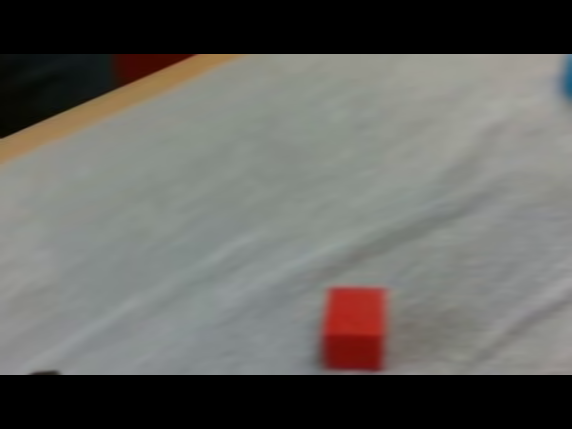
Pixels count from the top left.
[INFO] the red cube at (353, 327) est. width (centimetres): 3.9
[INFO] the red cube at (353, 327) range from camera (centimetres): 46.6
